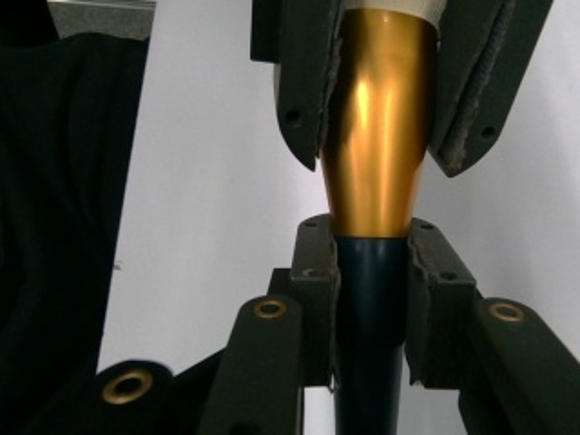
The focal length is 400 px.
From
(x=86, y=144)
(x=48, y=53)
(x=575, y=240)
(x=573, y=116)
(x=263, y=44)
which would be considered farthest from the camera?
(x=48, y=53)

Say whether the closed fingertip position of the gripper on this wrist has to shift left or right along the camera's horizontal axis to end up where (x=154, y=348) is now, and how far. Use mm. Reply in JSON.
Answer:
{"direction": "left", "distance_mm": 70}

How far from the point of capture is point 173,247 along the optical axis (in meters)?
0.169

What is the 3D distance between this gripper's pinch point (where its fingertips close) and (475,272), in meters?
0.087

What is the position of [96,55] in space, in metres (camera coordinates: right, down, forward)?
(-0.147, -0.125, 0.315)

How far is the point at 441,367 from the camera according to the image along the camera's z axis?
0.070 m

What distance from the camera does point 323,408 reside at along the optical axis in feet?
0.468

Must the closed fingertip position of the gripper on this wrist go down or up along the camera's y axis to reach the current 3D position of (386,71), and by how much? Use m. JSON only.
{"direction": "up", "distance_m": 0.032}

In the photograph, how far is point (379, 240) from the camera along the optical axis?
7.8cm

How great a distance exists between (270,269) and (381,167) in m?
0.103

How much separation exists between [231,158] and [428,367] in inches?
5.42

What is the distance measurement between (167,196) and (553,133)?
198 mm

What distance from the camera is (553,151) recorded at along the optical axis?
0.636 feet

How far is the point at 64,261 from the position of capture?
258mm

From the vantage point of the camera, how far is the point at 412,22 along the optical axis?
67mm

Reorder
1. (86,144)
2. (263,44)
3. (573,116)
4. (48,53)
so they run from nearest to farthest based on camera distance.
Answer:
(263,44)
(573,116)
(86,144)
(48,53)

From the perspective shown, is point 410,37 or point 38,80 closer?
point 410,37

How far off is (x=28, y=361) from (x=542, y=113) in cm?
32.2

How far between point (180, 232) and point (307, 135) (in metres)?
0.120

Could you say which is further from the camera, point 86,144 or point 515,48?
point 86,144

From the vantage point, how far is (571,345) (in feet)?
0.514

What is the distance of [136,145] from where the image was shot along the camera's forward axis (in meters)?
0.186

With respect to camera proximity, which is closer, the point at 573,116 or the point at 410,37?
the point at 410,37

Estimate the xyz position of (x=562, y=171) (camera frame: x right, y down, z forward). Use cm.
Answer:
(14.0, -2.4, 18.9)

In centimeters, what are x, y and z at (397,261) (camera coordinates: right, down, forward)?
(2.2, 0.9, 7.9)

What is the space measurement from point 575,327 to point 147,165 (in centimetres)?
20.2

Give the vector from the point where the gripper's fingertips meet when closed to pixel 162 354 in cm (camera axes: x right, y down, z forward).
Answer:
(-6.7, 4.5, 4.2)
